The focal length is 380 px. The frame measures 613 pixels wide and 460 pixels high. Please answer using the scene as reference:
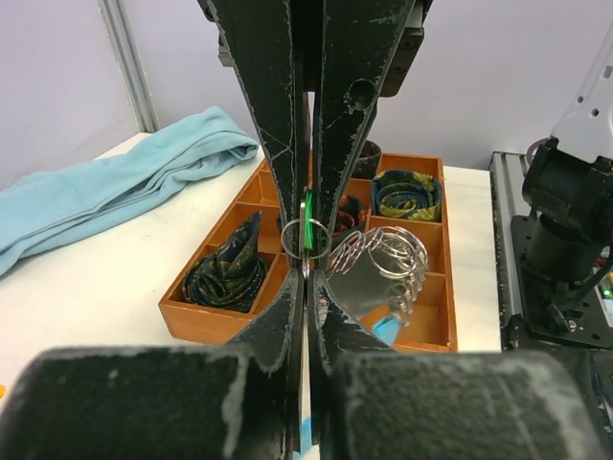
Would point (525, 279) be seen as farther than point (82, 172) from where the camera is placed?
No

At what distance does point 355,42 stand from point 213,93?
0.74 m

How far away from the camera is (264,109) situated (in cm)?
11.1

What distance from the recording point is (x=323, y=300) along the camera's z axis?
0.360ft

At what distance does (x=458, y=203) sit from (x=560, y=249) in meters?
0.19

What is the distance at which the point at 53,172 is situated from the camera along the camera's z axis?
0.55m

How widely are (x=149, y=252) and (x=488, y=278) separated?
1.339 feet

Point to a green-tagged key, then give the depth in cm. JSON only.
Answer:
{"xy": [306, 218], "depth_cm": 13.2}

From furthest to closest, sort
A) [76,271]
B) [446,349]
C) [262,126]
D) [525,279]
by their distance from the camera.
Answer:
[76,271]
[525,279]
[446,349]
[262,126]

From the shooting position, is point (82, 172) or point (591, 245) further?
point (82, 172)

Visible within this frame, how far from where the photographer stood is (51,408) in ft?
0.10

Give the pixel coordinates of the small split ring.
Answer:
(283, 243)

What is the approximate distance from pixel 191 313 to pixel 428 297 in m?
0.23

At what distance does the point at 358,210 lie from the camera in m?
0.41

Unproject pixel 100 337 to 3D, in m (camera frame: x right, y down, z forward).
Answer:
(-0.212, 0.108, 0.369)

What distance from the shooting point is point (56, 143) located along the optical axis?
2.157ft

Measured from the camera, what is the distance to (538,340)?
34.2cm

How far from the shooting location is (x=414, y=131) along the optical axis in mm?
679

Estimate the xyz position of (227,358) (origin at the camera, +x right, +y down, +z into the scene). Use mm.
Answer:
(-8, 11, 33)
